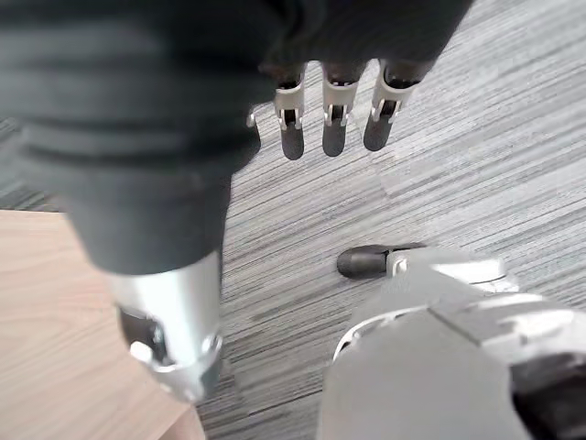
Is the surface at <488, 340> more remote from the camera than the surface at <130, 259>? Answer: yes
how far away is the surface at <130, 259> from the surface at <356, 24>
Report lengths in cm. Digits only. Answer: 7.2
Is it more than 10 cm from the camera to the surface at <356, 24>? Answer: no
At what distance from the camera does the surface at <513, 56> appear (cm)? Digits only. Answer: 48.7
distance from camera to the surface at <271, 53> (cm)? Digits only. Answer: 6.0
